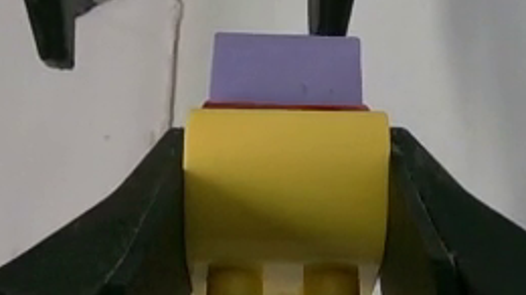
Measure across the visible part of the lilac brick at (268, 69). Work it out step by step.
True size: about 3.2 cm
Edge pixels: (212, 67), (362, 73)
Size in the image = sqrt((362 - 212)^2 + (73 - 67)^2) = 150 px
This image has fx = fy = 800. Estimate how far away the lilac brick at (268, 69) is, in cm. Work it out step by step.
Distance from the camera = focal length * true size / size in the image = 800 * 3.2 / 150 = 17.1 cm
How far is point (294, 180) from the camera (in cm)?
12.3
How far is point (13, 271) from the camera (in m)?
0.083
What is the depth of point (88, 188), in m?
0.527
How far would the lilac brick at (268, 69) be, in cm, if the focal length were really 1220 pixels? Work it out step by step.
Distance from the camera = focal length * true size / size in the image = 1220 * 3.2 / 150 = 26.0 cm
